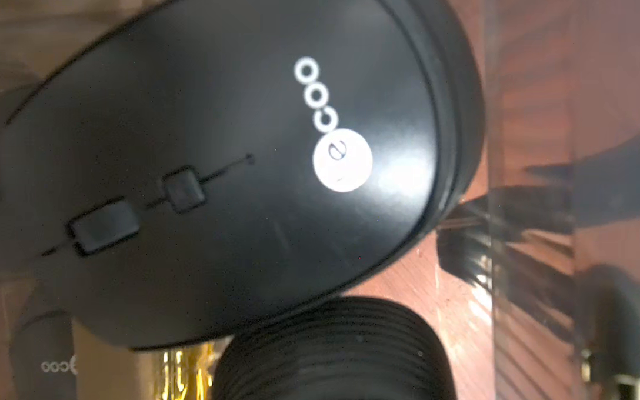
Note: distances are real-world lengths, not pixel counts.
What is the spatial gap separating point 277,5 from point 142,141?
0.117 feet

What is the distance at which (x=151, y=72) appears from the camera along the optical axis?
3.06 inches

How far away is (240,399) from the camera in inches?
3.20

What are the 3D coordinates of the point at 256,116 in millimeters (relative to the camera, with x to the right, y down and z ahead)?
(-12, -15, 76)

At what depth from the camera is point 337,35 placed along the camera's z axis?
0.241ft

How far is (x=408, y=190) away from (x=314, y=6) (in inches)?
1.43

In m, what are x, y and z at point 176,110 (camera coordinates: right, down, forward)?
(-0.027, -0.016, 0.078)

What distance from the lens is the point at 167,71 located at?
7.7 cm

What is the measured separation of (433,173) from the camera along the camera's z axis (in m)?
0.074

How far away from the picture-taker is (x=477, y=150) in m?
0.084

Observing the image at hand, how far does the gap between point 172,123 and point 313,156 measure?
28 mm

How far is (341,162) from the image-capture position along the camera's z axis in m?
0.075

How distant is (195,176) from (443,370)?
0.065 m

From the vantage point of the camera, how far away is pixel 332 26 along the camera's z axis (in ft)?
0.241

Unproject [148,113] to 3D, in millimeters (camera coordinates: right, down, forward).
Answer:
(-33, -15, 79)

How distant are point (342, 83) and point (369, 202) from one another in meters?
0.021

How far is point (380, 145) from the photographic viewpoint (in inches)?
2.91

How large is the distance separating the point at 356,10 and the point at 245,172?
0.115 feet
